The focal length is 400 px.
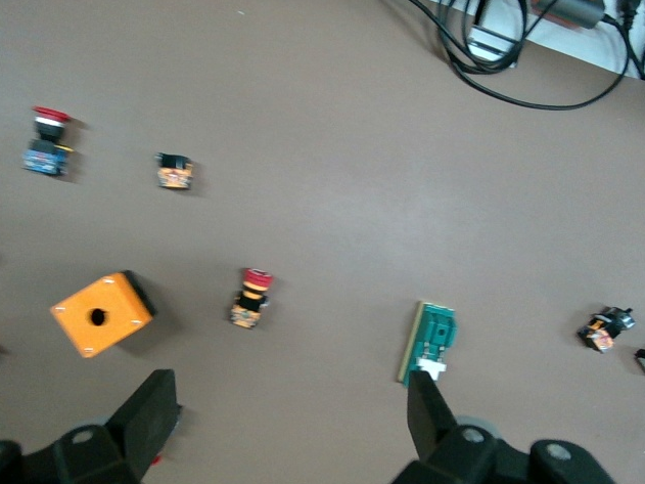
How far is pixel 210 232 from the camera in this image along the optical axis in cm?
53.1

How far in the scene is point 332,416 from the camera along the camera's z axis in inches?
22.13

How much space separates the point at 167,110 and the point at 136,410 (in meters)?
0.479

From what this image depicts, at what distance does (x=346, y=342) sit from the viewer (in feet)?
1.829

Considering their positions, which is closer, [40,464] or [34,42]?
[40,464]

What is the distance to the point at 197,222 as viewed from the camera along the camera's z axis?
529 mm

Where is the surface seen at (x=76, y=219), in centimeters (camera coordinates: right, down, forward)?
(-32.1, -2.9, 51.4)

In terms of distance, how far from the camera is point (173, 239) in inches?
20.75

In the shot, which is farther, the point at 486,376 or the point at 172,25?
the point at 486,376

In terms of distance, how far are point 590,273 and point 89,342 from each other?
692 millimetres

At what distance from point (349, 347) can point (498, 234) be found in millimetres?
269

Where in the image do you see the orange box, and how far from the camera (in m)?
(100, 314), 0.472 m

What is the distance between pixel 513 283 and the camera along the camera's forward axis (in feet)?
1.890

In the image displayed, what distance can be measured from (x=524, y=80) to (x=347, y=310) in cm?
41.2

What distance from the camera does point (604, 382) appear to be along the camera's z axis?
59.8 centimetres

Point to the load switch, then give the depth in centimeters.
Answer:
[429,341], 52.7 centimeters

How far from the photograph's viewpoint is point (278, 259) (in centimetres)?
54.2

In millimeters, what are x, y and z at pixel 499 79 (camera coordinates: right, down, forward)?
(248, -228, 555)
